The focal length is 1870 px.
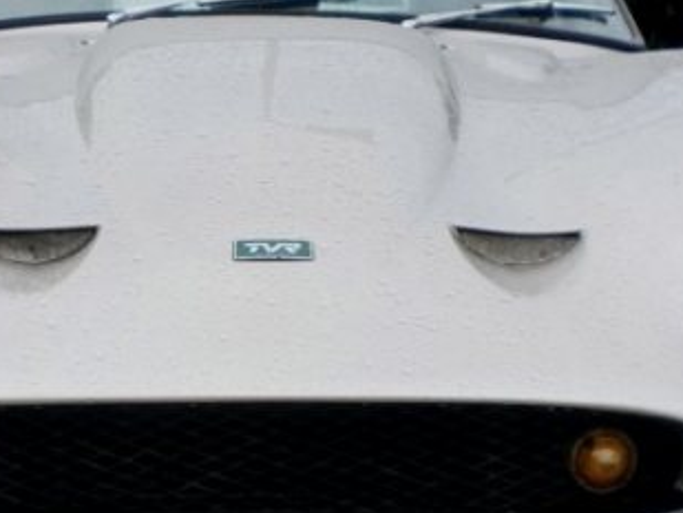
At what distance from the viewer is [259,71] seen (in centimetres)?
276

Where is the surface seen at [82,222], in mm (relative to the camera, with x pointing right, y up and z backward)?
(-337, 45, -2427)

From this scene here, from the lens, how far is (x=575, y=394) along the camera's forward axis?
2.26 meters

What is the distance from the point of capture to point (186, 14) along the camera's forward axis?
3361 mm

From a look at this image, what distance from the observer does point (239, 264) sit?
2.38 meters

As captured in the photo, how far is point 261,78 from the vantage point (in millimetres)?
2738

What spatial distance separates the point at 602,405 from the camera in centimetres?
226

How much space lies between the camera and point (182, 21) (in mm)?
3142

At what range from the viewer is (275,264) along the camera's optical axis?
7.82 feet

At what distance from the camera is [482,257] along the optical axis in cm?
244
